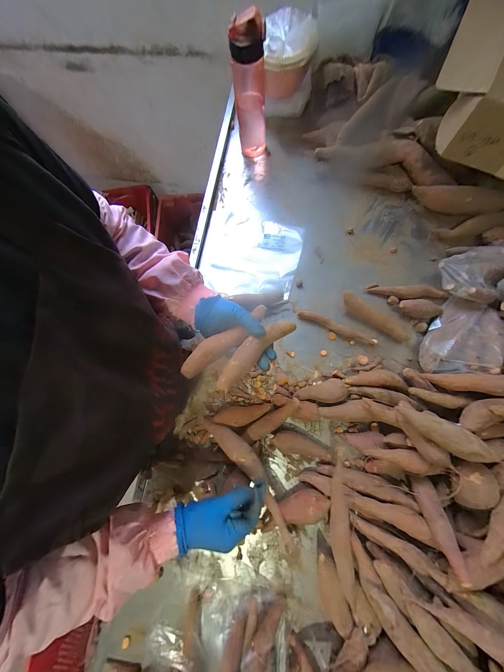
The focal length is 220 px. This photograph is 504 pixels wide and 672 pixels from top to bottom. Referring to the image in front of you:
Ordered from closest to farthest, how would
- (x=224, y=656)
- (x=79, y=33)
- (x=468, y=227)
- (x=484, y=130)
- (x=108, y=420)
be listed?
(x=108, y=420), (x=224, y=656), (x=484, y=130), (x=468, y=227), (x=79, y=33)

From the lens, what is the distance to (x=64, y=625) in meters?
0.24

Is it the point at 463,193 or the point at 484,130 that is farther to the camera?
the point at 463,193

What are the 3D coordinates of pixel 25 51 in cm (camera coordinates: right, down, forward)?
(-74.7, -93.8, 72.3)

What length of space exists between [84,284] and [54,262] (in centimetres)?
2.4

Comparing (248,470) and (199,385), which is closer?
(248,470)

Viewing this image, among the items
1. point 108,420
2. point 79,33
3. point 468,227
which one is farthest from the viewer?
point 79,33

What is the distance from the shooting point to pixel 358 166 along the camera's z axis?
2.115 ft

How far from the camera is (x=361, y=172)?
0.64m

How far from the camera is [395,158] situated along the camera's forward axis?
0.60 metres

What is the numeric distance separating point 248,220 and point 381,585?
0.76 meters

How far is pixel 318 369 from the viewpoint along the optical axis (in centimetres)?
47.5

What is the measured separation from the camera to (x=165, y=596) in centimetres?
39.5

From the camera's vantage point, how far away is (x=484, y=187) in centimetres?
53.8

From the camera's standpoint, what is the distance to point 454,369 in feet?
1.35

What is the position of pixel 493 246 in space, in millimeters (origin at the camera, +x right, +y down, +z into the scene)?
(545, -203, 495)

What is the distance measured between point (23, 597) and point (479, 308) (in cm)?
81.5

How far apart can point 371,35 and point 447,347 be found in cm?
152.1

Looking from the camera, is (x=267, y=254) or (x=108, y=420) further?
(x=267, y=254)

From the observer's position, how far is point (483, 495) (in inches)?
12.54

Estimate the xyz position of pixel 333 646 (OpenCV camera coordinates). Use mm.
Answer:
(141, 536, 379)

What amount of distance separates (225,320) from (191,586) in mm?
491

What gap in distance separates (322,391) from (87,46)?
138.4cm
